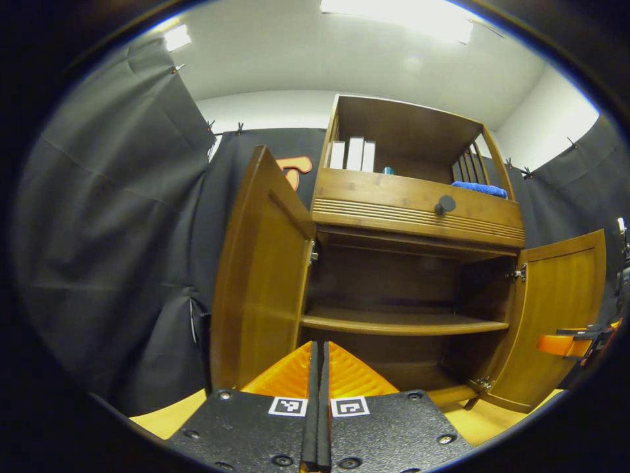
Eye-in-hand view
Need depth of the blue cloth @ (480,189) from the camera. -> 42.6cm.
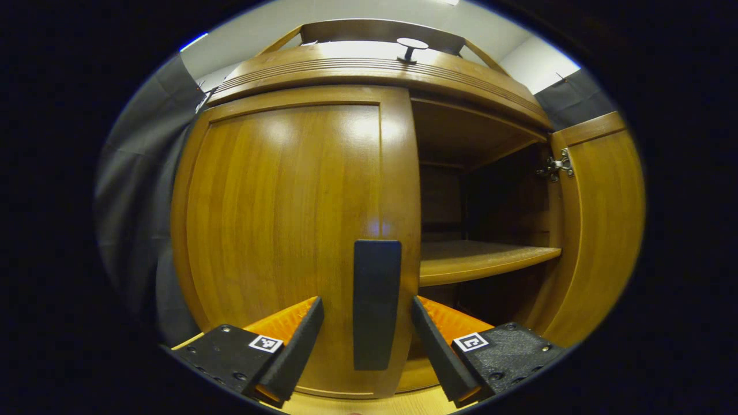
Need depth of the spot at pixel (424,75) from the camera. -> 15.2cm.
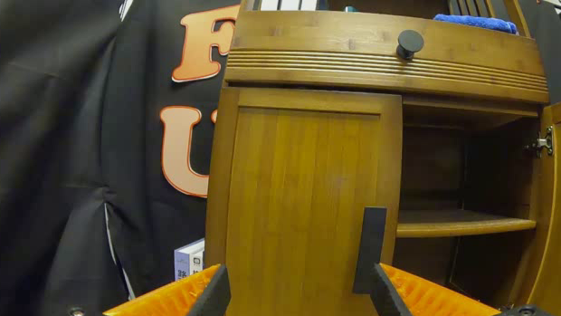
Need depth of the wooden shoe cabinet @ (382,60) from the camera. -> 39.2cm.
